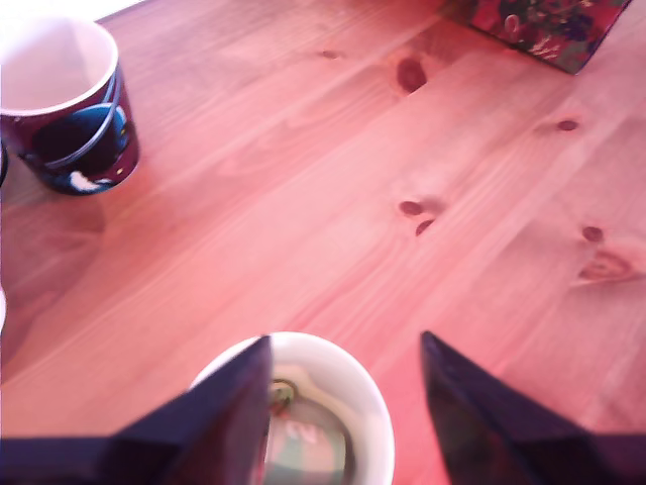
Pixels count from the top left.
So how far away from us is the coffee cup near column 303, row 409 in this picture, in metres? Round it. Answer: 0.22 m
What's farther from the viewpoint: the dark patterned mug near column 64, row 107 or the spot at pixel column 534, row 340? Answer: the spot at pixel column 534, row 340
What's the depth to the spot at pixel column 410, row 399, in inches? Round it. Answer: 10 in
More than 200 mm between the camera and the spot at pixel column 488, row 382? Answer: no
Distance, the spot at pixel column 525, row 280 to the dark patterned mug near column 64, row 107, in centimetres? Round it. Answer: 29 cm
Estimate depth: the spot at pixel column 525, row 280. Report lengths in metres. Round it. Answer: 0.30 m
